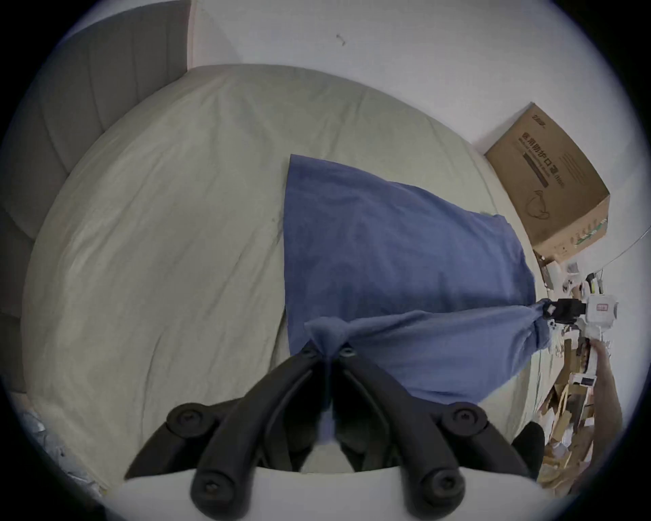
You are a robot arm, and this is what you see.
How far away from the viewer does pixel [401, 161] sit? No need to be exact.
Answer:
13 inches.
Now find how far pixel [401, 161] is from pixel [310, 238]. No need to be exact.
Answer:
11 inches.
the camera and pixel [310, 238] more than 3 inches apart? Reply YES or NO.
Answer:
YES.
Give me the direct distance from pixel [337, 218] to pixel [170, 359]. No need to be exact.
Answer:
9 inches.
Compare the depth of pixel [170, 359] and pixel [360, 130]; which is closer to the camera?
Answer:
Pixel [170, 359].
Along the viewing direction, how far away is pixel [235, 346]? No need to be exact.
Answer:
5 inches.
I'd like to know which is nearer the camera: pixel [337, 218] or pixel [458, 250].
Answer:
Pixel [337, 218].
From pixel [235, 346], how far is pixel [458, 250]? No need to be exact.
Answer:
12 inches.
